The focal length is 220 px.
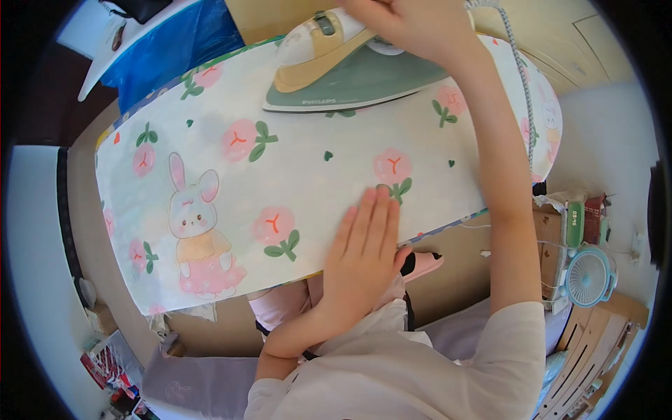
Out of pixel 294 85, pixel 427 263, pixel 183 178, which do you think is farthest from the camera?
pixel 427 263

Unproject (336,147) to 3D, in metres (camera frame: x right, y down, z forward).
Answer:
(0.001, -0.073, 0.225)

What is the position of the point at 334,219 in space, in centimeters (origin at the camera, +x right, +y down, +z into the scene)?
(-0.2, 0.5, 23.6)

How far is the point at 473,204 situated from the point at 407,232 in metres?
0.11

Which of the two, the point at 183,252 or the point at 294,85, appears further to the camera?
the point at 183,252

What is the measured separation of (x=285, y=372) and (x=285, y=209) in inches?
10.90

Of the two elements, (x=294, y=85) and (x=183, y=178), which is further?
(x=183, y=178)

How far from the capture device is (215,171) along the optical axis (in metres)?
0.21

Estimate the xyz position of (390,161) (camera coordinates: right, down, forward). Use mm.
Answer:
(61, -60, 233)

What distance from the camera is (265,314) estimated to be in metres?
0.40

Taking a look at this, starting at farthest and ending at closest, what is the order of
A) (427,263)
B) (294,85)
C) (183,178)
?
(427,263) → (183,178) → (294,85)

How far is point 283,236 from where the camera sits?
0.23 meters

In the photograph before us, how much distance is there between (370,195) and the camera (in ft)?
0.76

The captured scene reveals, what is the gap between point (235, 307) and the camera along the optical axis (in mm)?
749

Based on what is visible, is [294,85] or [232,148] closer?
[294,85]

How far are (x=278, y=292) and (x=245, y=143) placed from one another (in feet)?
0.99

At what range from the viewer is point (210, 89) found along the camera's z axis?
19.1 cm

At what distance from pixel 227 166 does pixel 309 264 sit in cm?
14.3

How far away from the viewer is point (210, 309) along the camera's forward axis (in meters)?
0.72

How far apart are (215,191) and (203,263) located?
0.09 metres

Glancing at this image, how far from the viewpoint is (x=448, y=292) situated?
97.9cm

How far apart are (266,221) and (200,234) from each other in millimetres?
83

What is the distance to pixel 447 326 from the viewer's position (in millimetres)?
607
